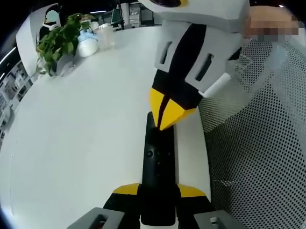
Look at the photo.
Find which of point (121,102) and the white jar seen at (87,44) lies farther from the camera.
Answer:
the white jar seen at (87,44)
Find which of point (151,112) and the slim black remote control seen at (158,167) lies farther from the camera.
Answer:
point (151,112)
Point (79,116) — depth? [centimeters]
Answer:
around 19.7 cm
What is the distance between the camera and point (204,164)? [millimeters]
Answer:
around 128 mm
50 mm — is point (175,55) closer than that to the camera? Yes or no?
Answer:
no
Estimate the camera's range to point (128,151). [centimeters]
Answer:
around 14.8 cm
